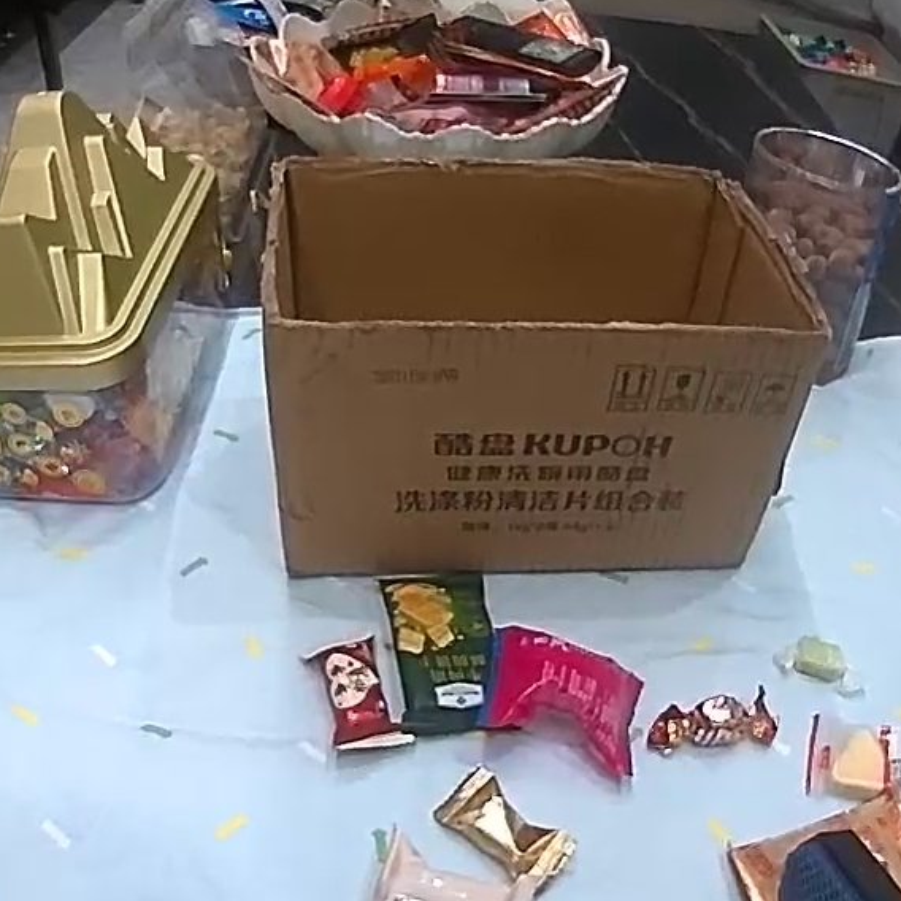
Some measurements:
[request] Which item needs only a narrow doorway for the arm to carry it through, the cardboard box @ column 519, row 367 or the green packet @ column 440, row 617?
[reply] The green packet.
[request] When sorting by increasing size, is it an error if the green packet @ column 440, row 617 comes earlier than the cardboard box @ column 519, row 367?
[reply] No.
